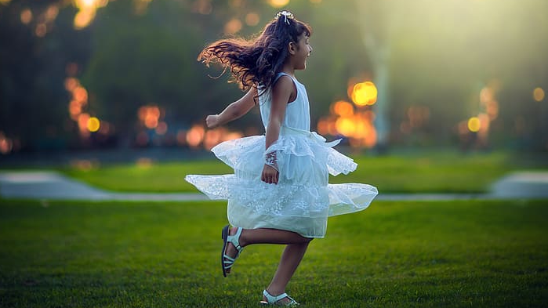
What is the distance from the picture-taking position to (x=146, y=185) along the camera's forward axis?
20.9 metres

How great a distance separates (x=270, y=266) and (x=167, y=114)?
195 ft

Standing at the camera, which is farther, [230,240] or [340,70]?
[340,70]

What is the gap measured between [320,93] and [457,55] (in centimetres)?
1454

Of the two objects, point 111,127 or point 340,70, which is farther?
point 111,127

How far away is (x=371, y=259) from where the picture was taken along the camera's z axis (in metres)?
8.28

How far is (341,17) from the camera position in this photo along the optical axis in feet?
155

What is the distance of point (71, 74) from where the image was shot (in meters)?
70.3

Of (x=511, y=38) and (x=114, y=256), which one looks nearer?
(x=114, y=256)

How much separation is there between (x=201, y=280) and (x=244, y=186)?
1764 millimetres

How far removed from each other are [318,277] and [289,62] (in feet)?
7.76

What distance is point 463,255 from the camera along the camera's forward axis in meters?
8.49

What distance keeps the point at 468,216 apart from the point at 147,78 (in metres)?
44.4

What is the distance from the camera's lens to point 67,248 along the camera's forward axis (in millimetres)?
9684

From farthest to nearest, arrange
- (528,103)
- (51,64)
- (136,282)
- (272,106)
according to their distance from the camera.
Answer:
(51,64) → (528,103) → (136,282) → (272,106)

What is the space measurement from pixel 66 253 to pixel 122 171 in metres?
19.3

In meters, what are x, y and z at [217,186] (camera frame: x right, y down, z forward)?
(-0.44, 0.25, 5.90)

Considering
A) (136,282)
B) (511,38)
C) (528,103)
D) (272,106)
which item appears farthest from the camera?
(528,103)

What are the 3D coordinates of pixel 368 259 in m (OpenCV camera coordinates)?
(1.03, 1.15, 8.34)

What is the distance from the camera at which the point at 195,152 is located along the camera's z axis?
50860 mm

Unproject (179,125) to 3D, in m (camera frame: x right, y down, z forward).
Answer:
(-9.47, -2.84, 76.96)

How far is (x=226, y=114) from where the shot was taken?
19.6ft

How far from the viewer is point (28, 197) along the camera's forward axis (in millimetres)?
17188
